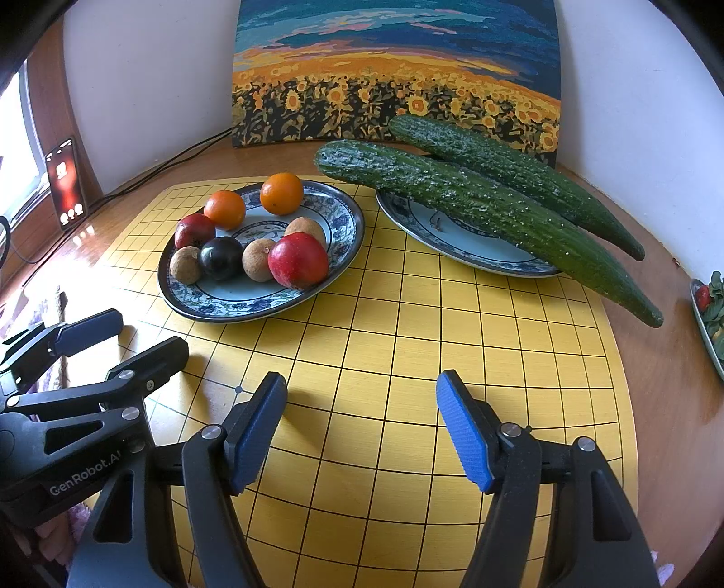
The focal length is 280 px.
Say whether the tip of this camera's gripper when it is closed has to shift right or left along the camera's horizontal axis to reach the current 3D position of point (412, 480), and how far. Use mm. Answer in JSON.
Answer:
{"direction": "right", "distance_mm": 20}

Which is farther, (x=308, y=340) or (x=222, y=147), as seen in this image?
(x=222, y=147)

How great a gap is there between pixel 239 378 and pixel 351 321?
0.217 ft

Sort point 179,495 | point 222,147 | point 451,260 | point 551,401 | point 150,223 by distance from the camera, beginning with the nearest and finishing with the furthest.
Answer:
point 179,495 < point 551,401 < point 451,260 < point 150,223 < point 222,147

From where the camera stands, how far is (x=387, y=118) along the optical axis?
315mm

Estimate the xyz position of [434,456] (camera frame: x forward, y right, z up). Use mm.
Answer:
(104, 31, -66)

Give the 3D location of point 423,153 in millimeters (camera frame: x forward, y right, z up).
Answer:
(307, 77, 189)

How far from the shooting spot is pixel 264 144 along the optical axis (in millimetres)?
349

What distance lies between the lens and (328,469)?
0.101 metres

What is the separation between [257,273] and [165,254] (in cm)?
9.0

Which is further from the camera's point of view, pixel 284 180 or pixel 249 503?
pixel 284 180

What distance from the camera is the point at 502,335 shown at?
5.58 inches

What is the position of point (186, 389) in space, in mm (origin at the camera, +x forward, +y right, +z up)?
(121, -93, -45)

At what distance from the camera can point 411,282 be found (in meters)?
0.166

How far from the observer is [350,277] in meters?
0.169

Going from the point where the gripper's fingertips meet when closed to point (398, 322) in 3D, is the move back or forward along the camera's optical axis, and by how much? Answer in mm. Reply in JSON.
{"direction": "forward", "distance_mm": 19}

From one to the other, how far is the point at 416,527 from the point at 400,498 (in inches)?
0.61

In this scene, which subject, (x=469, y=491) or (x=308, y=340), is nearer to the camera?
(x=469, y=491)

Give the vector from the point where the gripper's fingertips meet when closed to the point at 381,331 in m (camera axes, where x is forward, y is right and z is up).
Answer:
(0.015, 0.009, 0.022)

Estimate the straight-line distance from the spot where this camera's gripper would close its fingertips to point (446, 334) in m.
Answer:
0.050

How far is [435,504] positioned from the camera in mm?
91

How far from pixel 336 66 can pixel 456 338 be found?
37.9 cm

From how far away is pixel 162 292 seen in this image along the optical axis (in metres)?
0.142

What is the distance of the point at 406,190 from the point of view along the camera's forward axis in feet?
0.559

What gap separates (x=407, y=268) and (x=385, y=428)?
0.099 m

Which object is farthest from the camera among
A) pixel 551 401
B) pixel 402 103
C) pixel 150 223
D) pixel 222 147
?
pixel 222 147
